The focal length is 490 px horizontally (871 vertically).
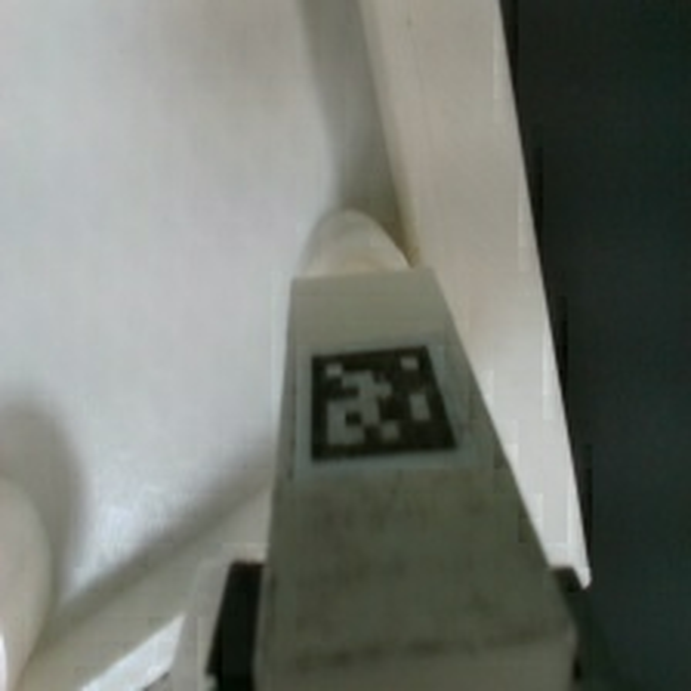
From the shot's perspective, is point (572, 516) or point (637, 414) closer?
point (572, 516)

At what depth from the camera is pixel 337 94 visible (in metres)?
0.136

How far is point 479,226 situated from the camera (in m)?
0.118

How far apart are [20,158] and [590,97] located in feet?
0.529

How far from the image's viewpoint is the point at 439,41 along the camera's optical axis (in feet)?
0.366

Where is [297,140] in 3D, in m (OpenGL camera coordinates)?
(-0.015, 0.032, -0.137)

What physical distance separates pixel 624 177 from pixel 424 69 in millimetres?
77

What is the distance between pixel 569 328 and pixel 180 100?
122 millimetres

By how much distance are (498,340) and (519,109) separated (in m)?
0.046

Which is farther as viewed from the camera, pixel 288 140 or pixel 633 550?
pixel 633 550

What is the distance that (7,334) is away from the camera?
13.7 cm

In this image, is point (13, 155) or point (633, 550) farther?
point (633, 550)

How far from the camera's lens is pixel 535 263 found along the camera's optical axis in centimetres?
12.1

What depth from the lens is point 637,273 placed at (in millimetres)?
154

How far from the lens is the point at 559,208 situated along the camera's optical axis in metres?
0.149

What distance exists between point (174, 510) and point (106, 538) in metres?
0.021

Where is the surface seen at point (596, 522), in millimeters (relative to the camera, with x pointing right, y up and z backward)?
(82, -34, -163)

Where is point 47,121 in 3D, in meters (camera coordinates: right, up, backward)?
(-0.081, 0.033, -0.131)

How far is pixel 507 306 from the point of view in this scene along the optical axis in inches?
4.78

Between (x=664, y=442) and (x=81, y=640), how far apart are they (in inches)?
7.51

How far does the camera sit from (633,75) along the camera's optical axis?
146 millimetres
